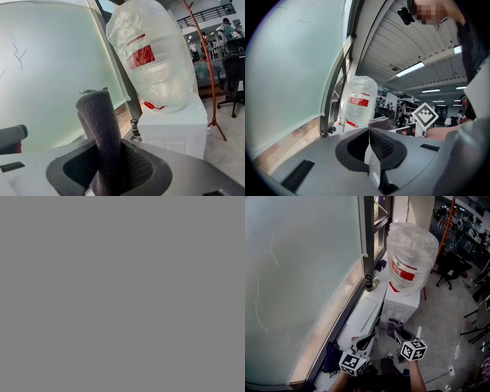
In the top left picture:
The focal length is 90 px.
Please report the distance between the lens and the grey cloth located at x=97, y=119.
[a] 86 mm
[b] 159 mm
Answer: [a] 86 mm
Give an estimate of the distance between pixel x=55, y=79 and the grey cloth located at x=97, y=119.
[a] 990 mm
[b] 625 mm
Answer: [b] 625 mm
does pixel x=60, y=28 exceed 1000 mm in distance from the camera
[a] No
[b] Yes
Answer: [a] No
Which has the larger depth value, pixel x=136, y=165 or pixel x=168, y=116?
[a] pixel x=168, y=116
[b] pixel x=136, y=165
Answer: [a] pixel x=168, y=116
What's the camera's distance to pixel x=60, y=118?
[a] 864 mm
[b] 510 mm
[c] 301 mm
Answer: [b] 510 mm
Say the depth of pixel x=90, y=60.
[a] 1349 mm
[b] 752 mm
Answer: [b] 752 mm
